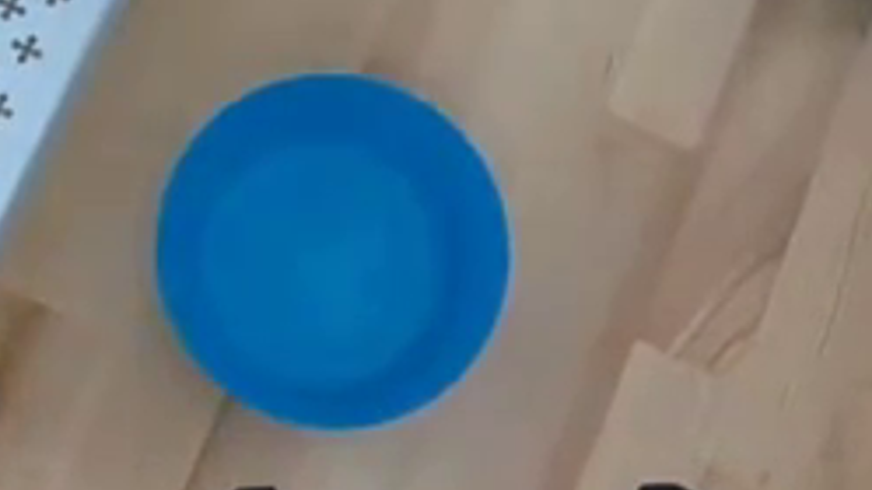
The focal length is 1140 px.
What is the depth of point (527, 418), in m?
0.439
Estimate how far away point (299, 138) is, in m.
0.415
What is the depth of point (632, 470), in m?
0.447
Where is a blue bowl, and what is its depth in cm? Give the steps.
Pixel: (334, 218)
Opposite edges: (334, 78), (334, 428)
Apparent size = 428 - 78 = 350 px
Actual size: about 12.1 cm
Distance = focal length * actual size / apparent size = 1140 * 12.1 / 350 = 39.4 cm
